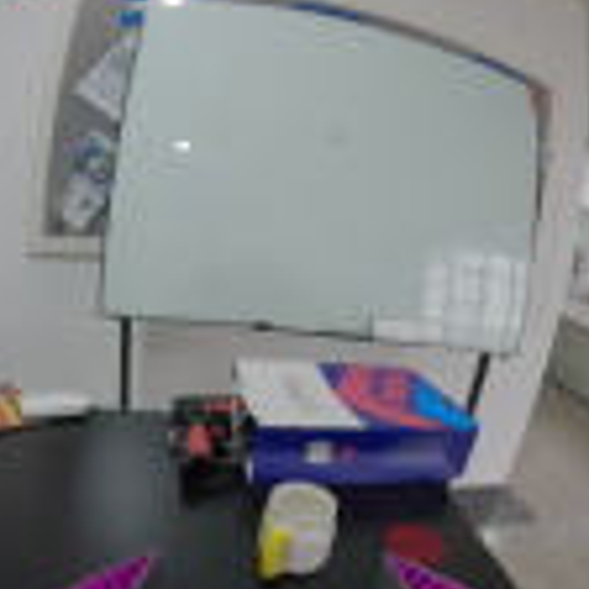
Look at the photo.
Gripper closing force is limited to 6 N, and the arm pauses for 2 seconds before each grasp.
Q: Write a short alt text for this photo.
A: Mug and colourful box on a black table before a whiteboard
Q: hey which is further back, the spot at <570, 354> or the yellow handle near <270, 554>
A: The spot at <570, 354>.
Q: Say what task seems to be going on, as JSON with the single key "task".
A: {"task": "reaching toward a mug on a table with a gripper"}
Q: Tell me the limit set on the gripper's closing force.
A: The gripper's closing force is limited to 6 N.
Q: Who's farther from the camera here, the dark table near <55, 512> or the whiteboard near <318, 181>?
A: The whiteboard.
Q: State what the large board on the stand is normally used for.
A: Writing and drawing with markers
